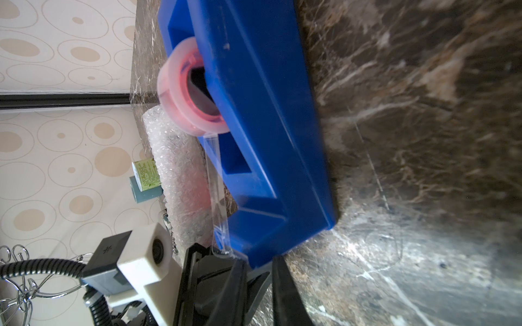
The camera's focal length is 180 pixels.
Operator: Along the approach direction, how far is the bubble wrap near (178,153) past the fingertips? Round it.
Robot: ~16 cm
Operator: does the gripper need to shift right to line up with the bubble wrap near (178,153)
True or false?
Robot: false
